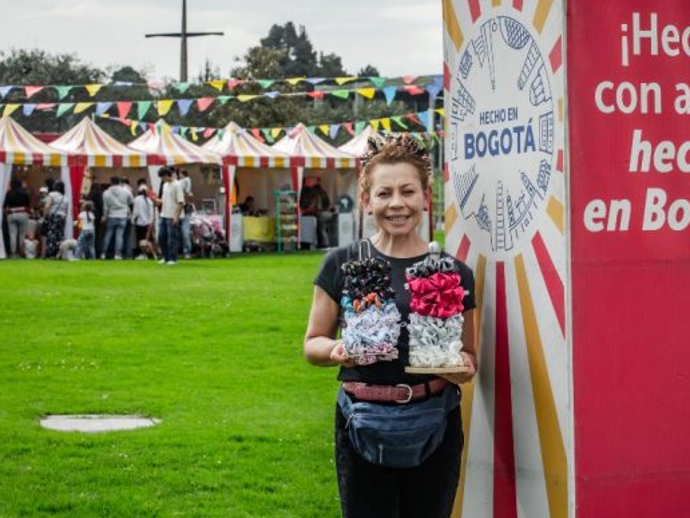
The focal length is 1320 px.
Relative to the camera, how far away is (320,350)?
401 cm

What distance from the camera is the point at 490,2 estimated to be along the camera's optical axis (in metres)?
4.35

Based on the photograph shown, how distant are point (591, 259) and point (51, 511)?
3990mm

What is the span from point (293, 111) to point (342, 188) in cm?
2038

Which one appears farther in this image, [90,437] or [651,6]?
[90,437]

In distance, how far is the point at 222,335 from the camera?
46.3 feet

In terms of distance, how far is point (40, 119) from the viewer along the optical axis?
199 ft

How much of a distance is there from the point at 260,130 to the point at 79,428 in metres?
34.7

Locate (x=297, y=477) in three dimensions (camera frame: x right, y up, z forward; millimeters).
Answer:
(-273, -1255, 7617)

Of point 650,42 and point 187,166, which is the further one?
point 187,166

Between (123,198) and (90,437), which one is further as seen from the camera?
(123,198)

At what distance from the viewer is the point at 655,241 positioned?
388 cm

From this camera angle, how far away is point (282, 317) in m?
15.7

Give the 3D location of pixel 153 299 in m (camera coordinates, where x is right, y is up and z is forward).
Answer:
(-2.59, -0.54, 17.95)

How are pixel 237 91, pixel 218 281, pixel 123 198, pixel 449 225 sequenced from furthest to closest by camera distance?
pixel 237 91 → pixel 123 198 → pixel 218 281 → pixel 449 225

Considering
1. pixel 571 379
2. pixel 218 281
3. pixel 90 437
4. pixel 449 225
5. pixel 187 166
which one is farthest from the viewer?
pixel 187 166

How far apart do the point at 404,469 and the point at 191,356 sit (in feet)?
28.8

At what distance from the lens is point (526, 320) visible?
4.10 meters

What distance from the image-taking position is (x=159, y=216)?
2584cm

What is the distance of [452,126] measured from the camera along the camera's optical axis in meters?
4.62

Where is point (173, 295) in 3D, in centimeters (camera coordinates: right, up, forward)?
(-240, -50, 1856)

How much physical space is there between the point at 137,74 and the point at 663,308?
71908mm

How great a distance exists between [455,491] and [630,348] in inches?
28.1
